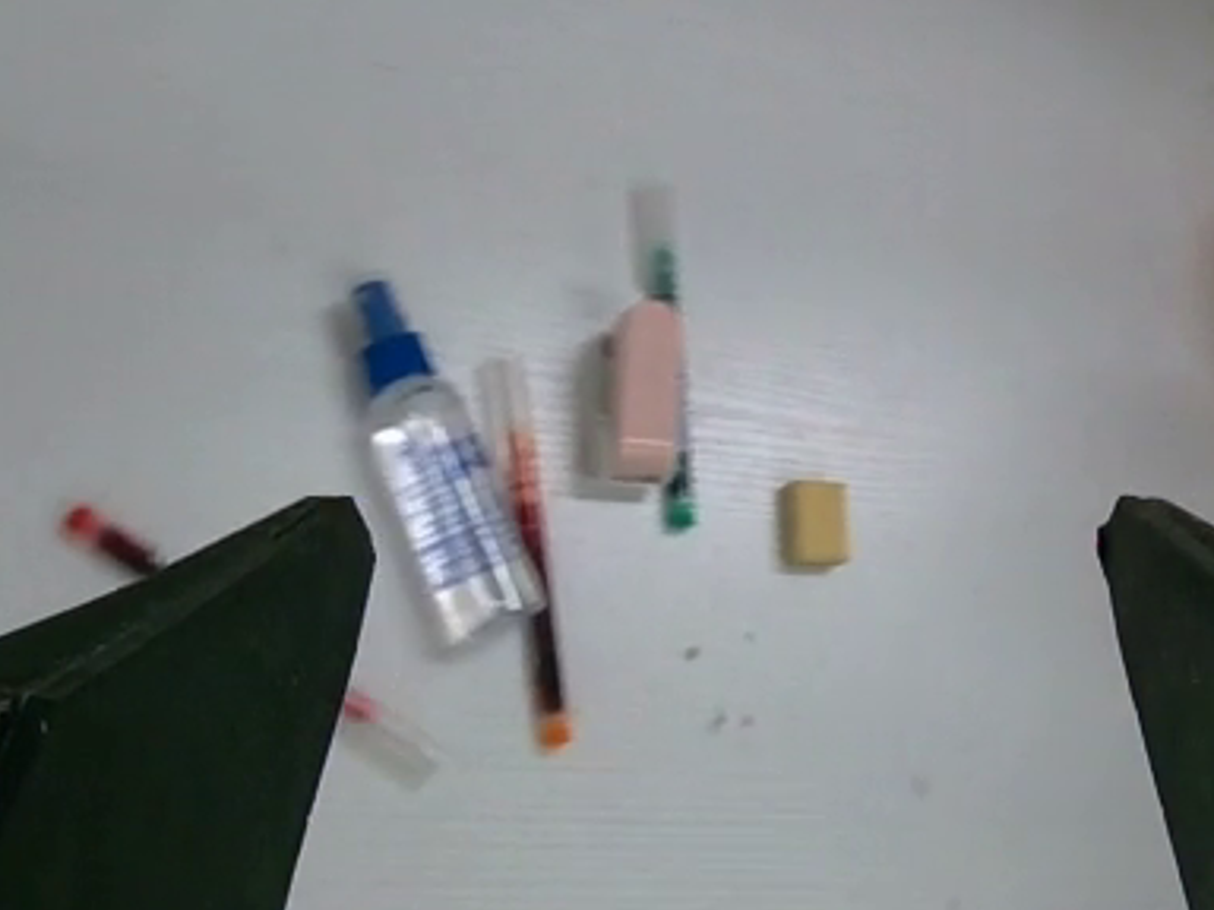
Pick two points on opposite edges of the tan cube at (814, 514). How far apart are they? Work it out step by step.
Actual size: about 3.7 cm
Opposite edges: (814, 478), (814, 573)
Size in the image = 573 - 478 = 95 px
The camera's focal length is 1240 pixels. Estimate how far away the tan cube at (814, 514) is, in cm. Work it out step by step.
Depth = focal length * actual size / size in the image = 1240 * 3.7 / 95 = 48.3 cm
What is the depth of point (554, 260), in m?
0.482
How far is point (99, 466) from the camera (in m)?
0.393
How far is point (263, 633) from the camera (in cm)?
12.1
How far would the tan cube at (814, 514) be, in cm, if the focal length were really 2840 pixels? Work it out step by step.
Depth = focal length * actual size / size in the image = 2840 * 3.7 / 95 = 110.6 cm
